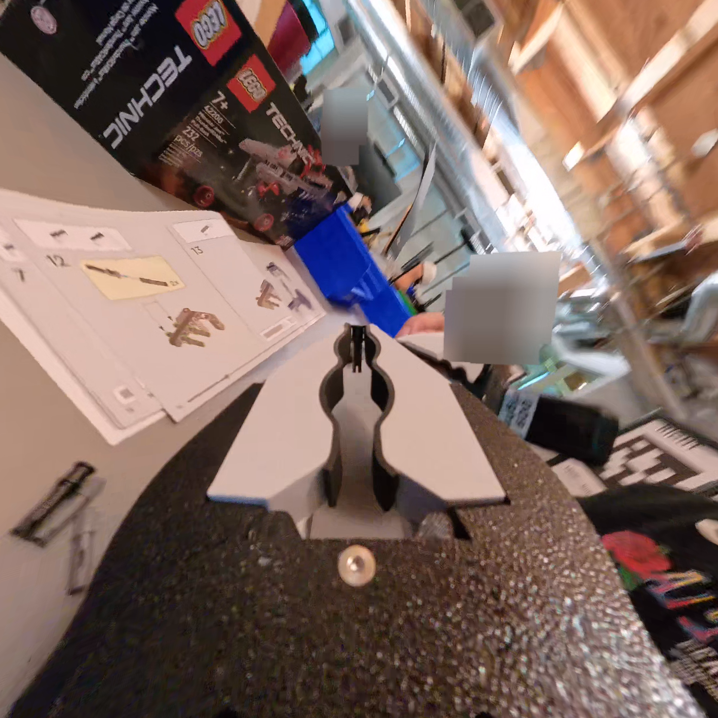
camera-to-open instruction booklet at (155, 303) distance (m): 0.186
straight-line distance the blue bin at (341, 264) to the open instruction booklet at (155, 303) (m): 0.382
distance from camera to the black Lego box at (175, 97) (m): 0.218
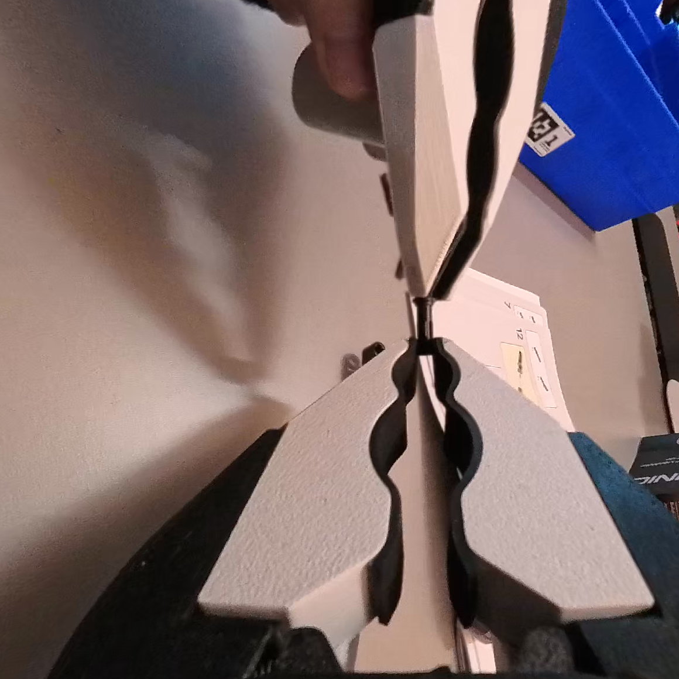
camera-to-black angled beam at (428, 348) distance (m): 0.133
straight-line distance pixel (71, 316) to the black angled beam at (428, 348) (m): 0.106
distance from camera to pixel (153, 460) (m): 0.155
